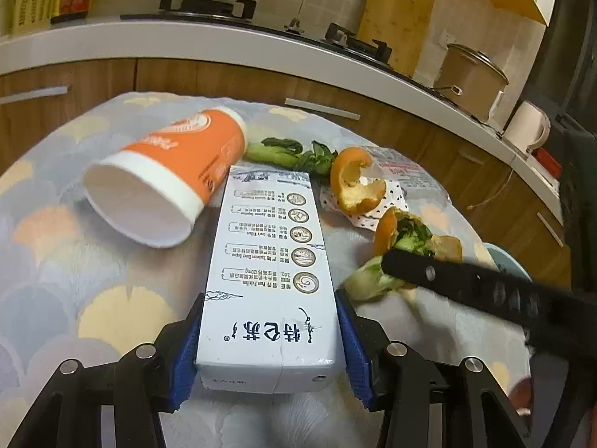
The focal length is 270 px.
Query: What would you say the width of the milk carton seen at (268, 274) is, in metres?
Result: 0.05m.
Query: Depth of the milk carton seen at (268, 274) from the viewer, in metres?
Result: 0.11m.
